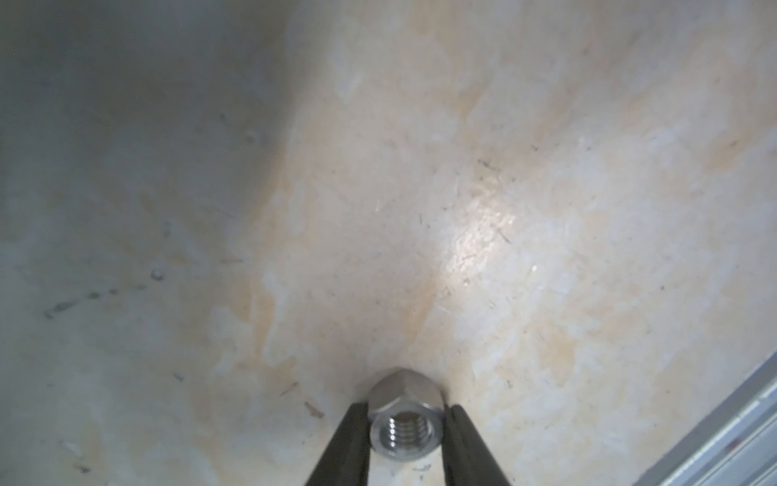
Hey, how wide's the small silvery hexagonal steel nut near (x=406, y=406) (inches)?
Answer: 0.9
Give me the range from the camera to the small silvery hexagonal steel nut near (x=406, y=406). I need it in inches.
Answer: 3.2
